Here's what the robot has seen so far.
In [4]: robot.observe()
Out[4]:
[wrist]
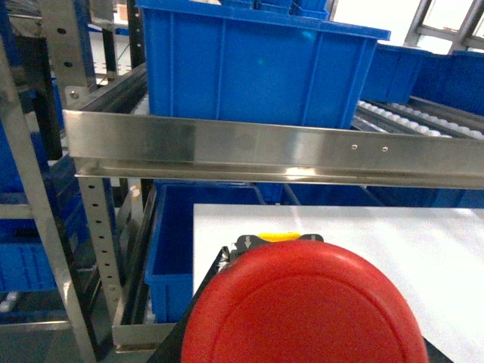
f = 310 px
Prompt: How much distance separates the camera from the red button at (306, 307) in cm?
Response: 7.7 centimetres

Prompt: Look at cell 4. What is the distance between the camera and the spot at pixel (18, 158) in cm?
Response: 52.4 centimetres

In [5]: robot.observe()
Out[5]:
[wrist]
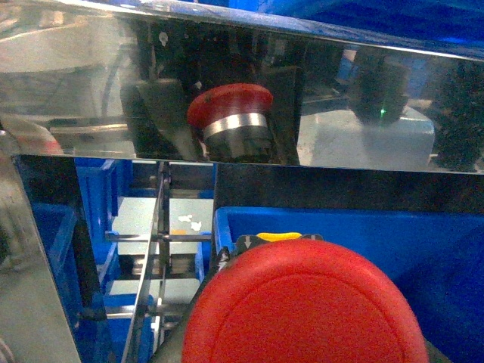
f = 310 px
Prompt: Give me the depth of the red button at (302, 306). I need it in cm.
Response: 5.9 centimetres

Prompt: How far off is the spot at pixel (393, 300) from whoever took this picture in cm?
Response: 6.1 centimetres

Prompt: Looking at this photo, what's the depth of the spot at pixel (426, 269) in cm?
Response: 52.7 centimetres

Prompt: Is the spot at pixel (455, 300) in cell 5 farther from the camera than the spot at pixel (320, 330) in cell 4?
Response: yes

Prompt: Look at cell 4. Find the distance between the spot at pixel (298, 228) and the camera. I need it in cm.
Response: 54.4 centimetres

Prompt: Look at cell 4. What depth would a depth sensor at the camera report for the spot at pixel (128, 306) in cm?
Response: 80.8 centimetres

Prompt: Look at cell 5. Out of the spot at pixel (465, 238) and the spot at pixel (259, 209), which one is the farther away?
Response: the spot at pixel (465, 238)

